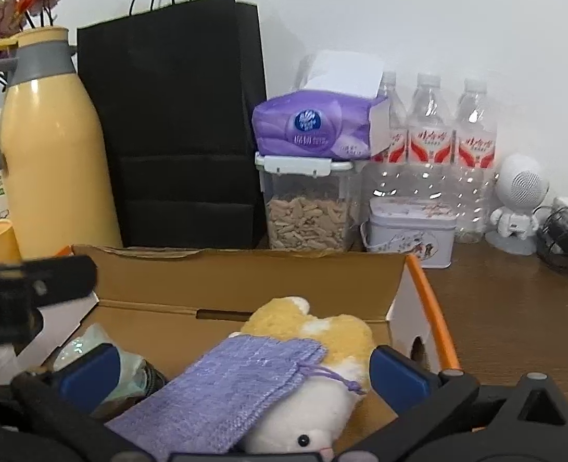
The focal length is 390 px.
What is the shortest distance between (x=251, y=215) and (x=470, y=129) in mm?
315

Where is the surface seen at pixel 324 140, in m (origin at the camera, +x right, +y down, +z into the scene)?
(0.044, -0.097, 0.406)

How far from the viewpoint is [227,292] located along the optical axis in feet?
1.149

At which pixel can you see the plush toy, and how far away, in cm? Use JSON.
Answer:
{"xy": [308, 407], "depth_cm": 19.6}

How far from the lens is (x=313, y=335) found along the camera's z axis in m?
0.241

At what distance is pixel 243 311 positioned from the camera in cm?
35.7

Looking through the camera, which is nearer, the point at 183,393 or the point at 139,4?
the point at 183,393

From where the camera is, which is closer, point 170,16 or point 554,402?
point 554,402

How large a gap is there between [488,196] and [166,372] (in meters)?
0.459

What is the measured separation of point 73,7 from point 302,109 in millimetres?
476

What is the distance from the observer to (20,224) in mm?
385

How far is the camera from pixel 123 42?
0.443 m

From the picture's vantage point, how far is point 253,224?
0.488 m

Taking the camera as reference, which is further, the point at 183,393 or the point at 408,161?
the point at 408,161

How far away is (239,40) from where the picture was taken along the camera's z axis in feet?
1.335

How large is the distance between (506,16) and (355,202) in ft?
1.207

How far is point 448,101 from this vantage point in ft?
1.603

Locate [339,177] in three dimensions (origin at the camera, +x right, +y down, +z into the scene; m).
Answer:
(0.060, -0.058, 0.417)
